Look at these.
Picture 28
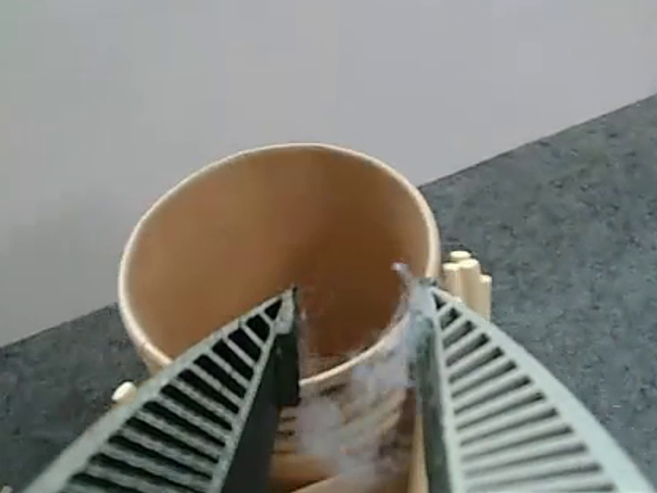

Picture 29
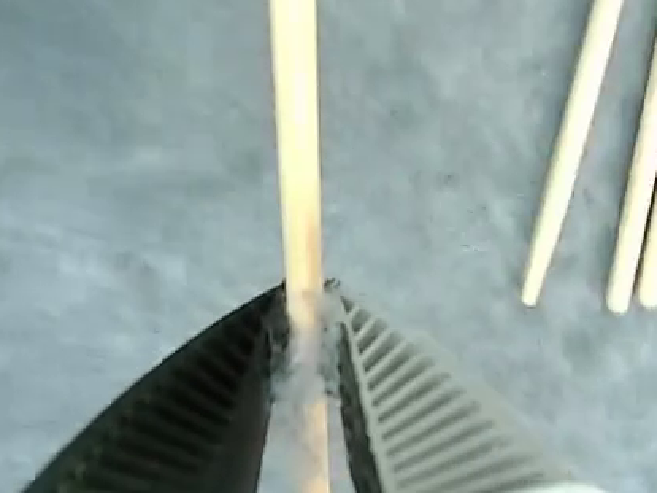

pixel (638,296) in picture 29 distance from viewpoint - 18.9cm
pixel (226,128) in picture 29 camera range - 17.0cm
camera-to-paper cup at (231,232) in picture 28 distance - 20.3cm
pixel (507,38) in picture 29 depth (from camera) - 15.6cm
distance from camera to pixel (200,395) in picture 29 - 10.5cm
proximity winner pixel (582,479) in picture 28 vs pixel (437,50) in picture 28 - pixel (582,479) in picture 28
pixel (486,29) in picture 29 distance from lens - 15.5cm
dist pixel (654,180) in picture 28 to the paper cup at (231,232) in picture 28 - 32.0cm
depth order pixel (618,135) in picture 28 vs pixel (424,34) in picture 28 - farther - pixel (618,135) in picture 28
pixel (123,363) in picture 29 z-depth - 20.7cm
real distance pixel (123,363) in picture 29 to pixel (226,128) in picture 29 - 7.9cm
